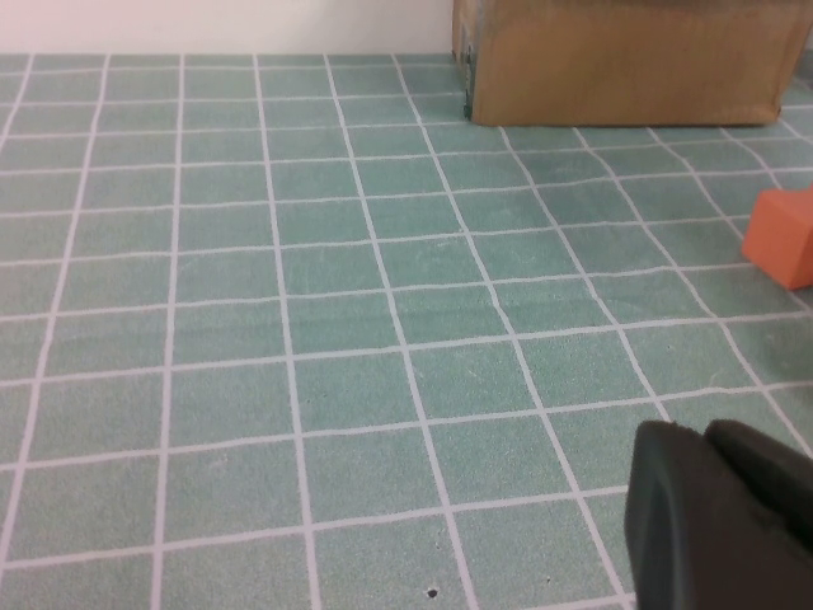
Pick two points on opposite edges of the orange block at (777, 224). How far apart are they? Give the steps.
True size ≈ 4.3 cm
Opposite edges: (777, 189), (777, 281)
Size in pixels = 281 − 189 = 92 px
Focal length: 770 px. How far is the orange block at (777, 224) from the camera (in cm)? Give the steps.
Depth = focal length × true size / size in pixels = 770 × 4.3 / 92 = 36.0 cm
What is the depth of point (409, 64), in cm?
54.5
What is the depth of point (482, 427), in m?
0.299
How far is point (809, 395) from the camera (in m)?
0.324
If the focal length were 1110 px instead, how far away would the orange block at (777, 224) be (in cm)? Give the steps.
Depth = focal length × true size / size in pixels = 1110 × 4.3 / 92 = 51.9 cm
